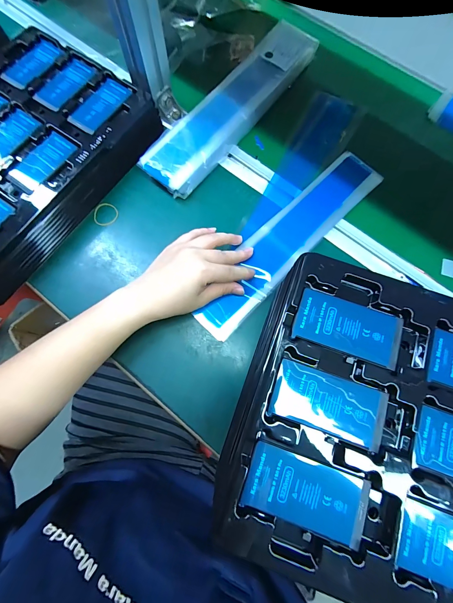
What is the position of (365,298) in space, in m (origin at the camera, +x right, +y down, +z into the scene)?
(0.121, -0.002, 0.240)

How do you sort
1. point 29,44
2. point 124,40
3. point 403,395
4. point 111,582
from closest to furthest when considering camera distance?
point 111,582 → point 403,395 → point 124,40 → point 29,44

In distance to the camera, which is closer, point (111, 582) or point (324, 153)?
point (111, 582)

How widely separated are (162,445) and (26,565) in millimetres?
279

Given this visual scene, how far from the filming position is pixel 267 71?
403mm

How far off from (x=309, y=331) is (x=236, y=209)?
0.227 meters

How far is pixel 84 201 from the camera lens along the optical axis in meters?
0.362

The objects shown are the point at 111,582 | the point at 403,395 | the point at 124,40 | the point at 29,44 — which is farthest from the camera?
the point at 29,44

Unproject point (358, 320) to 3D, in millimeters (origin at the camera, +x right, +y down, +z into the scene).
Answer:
(109, 15, 226)

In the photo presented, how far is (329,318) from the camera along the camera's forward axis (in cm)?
22.6

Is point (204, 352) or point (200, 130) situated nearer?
point (204, 352)

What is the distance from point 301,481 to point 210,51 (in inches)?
26.53

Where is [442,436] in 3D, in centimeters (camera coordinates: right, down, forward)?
(16.1, 10.1, 20.4)

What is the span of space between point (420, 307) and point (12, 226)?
0.424 m

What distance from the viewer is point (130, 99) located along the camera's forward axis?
0.361m

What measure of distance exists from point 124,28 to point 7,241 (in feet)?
0.916

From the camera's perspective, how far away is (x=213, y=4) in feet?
1.574

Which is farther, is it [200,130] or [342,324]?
[200,130]

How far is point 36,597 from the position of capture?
0.140 meters

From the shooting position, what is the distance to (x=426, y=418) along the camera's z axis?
206mm

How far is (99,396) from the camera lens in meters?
0.415

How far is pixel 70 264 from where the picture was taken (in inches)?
14.21

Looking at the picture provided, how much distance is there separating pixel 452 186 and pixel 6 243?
1.902 ft
